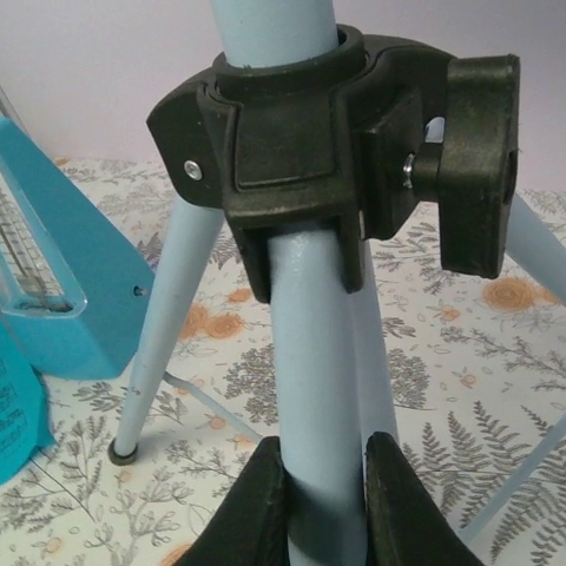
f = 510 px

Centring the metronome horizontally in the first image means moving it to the right.
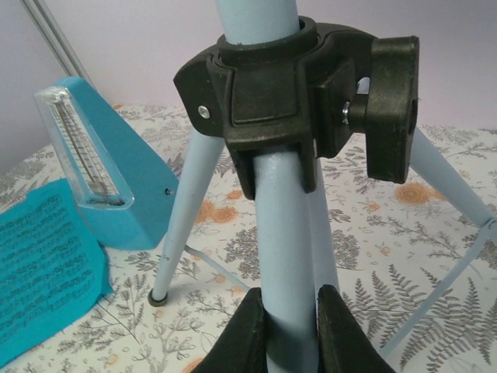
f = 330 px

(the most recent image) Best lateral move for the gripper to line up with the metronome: left.
